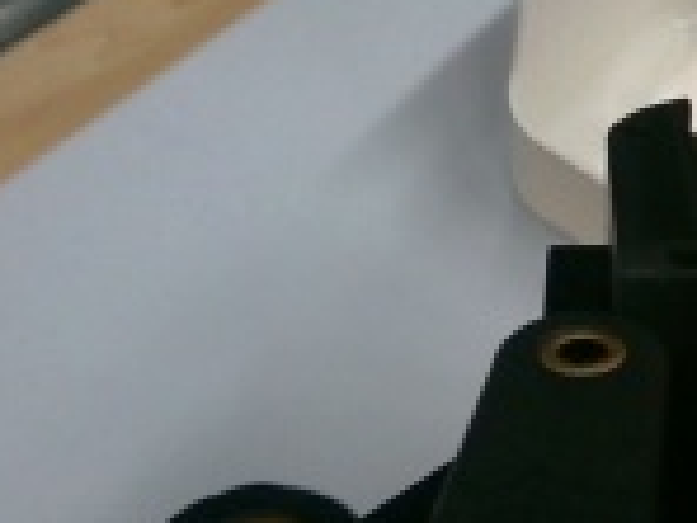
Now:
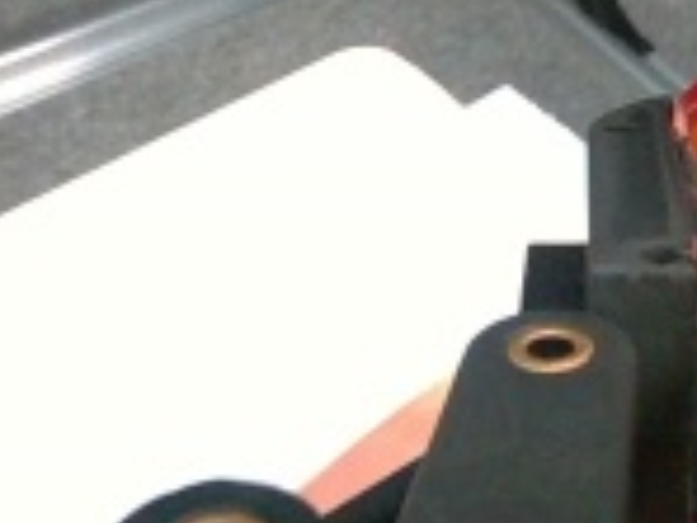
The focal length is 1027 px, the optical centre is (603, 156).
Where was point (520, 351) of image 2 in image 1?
on the gripper
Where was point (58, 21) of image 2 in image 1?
out of view
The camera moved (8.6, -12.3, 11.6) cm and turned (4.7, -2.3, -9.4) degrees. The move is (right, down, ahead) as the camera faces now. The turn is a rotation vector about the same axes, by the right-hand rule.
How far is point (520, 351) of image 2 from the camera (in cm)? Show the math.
Match in image 1: it moves with the camera, so can't triangulate
Depth: about 7.5 cm
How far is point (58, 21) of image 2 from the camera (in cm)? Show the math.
Match in image 1: out of view, so can't triangulate
Depth: about 121.3 cm
